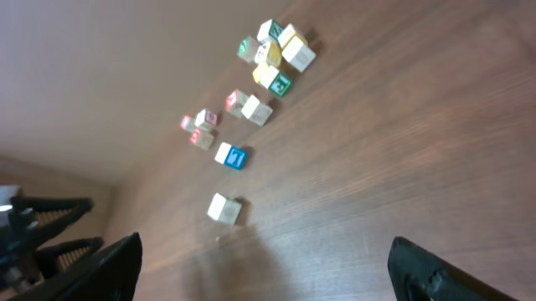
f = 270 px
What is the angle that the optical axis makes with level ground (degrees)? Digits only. 36
